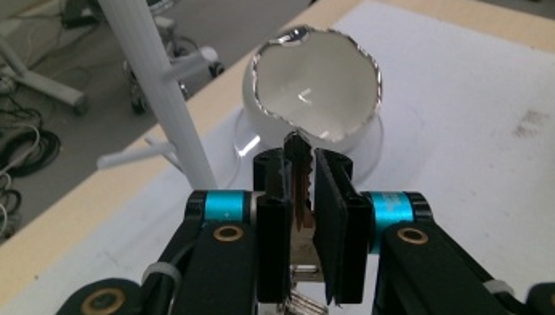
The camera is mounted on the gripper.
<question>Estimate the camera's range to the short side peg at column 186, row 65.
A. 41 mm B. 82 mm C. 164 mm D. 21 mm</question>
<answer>C</answer>
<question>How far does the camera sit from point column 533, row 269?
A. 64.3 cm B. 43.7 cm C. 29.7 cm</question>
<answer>C</answer>
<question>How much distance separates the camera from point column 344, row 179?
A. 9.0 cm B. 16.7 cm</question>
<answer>A</answer>
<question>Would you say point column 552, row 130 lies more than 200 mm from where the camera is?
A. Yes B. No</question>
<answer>A</answer>
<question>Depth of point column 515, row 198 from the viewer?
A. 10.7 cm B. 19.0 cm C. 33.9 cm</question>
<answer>C</answer>
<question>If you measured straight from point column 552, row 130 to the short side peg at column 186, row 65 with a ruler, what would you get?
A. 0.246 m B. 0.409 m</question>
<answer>B</answer>
